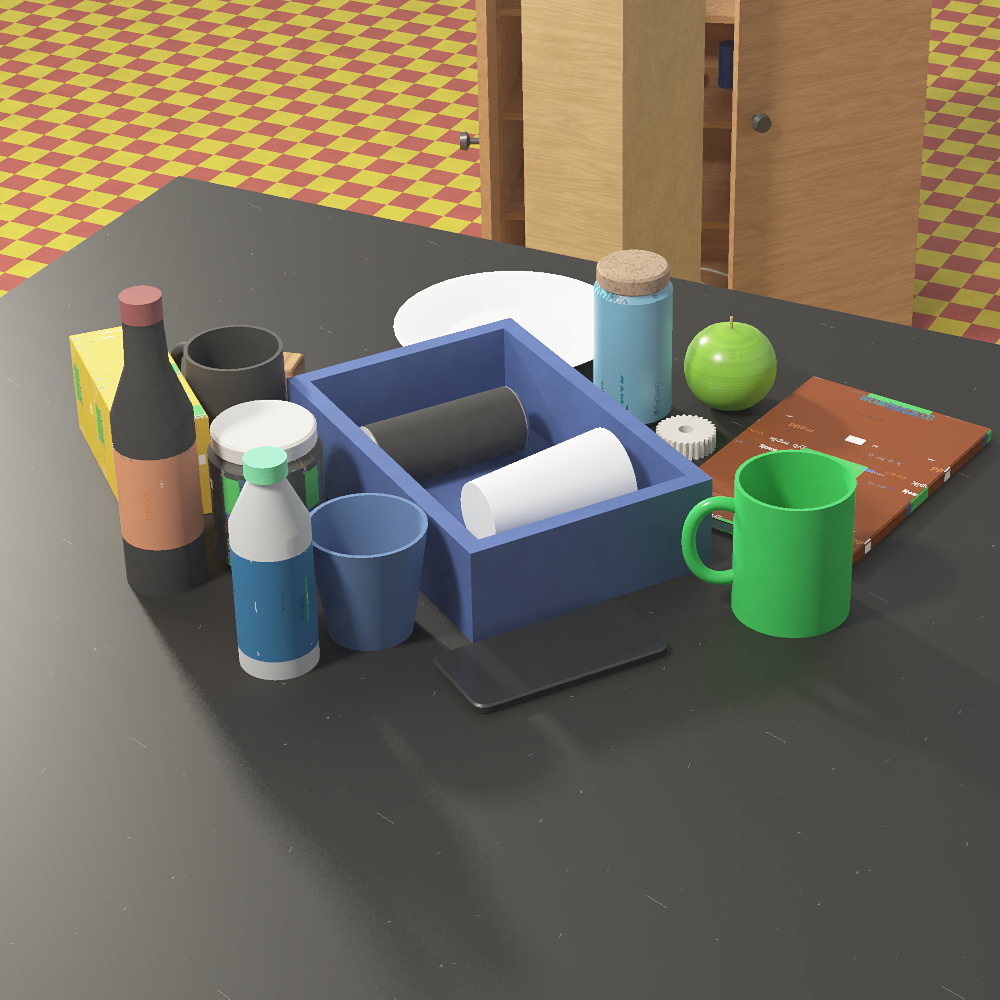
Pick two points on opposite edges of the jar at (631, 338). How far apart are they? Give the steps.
Real size ~ 6.1 cm
Edges: (594, 338), (671, 338)
Apparent size = 671 - 594 = 77 px
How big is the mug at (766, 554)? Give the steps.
Real size ~ 12.9 cm
Edges: (762, 632), (772, 451)
Apparent size = sqrt((772 - 762)**2 + (632 - 451)**2) = 181 px
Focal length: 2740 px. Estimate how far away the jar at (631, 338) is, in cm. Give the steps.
Depth = focal length * real size / apparent size = 2740 * 6.1 / 77 = 217.1 cm
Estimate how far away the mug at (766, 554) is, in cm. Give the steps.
Depth = focal length * real size / apparent size = 2740 * 12.9 / 181 = 195.3 cm
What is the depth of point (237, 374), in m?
2.092
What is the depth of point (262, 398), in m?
2.111
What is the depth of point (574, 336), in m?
2.333
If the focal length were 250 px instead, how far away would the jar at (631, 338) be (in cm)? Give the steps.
Depth = focal length * real size / apparent size = 250 * 6.1 / 77 = 19.8 cm
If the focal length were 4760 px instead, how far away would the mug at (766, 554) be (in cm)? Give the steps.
Depth = focal length * real size / apparent size = 4760 * 12.9 / 181 = 339.2 cm
